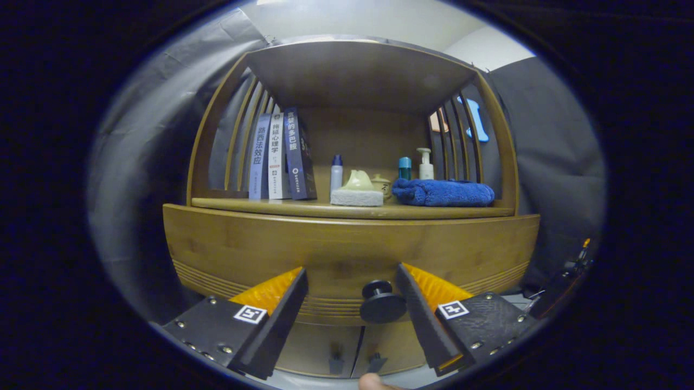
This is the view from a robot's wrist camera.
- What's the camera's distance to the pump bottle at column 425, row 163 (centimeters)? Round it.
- Around 48 cm
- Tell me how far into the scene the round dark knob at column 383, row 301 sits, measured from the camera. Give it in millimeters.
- Around 124 mm
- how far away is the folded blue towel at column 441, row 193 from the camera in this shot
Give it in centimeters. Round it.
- Around 26 cm
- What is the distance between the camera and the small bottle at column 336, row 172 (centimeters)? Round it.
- Around 46 cm
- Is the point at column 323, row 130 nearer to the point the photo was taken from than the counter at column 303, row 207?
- Nope
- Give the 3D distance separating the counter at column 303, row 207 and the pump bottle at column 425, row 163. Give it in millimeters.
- Around 424 mm
